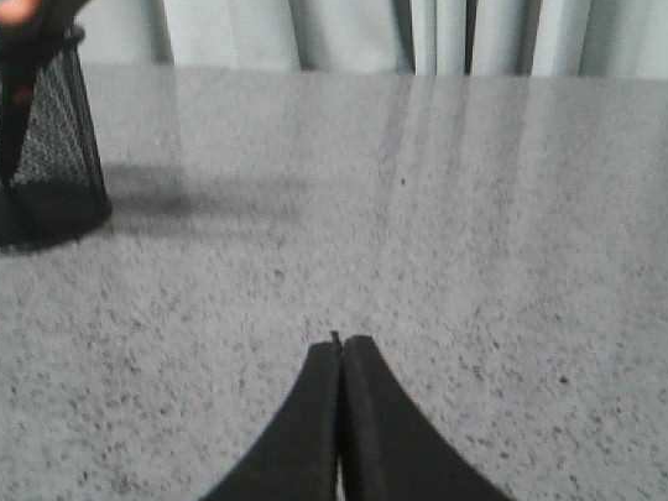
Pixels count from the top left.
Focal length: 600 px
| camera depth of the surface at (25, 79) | 25.7 cm |
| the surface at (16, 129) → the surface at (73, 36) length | 4.9 cm |
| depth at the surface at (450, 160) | 39.0 cm |
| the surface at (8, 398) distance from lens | 21.2 cm |
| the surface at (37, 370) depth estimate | 22.4 cm |
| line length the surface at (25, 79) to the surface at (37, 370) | 12.2 cm |
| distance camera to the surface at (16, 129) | 26.6 cm |
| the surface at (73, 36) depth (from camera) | 27.4 cm |
